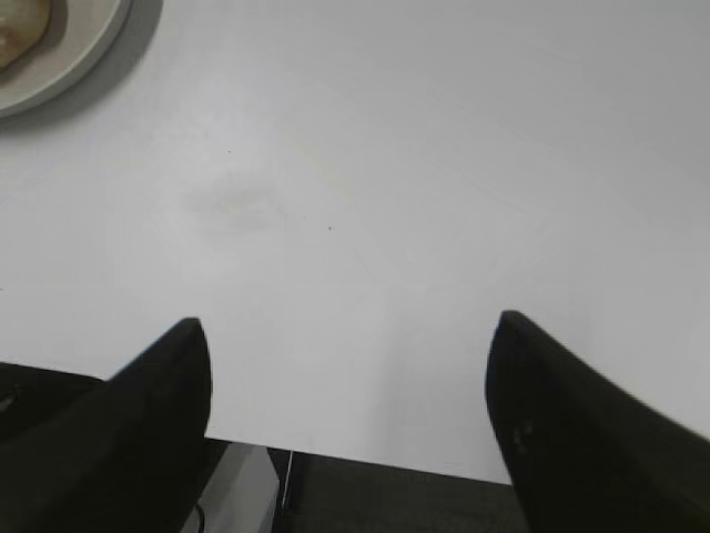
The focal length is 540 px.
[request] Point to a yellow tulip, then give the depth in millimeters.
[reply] No yellow tulip in view
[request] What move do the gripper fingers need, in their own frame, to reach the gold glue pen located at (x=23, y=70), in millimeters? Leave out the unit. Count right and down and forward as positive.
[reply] Not visible
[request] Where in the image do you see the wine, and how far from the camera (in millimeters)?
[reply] Not in frame
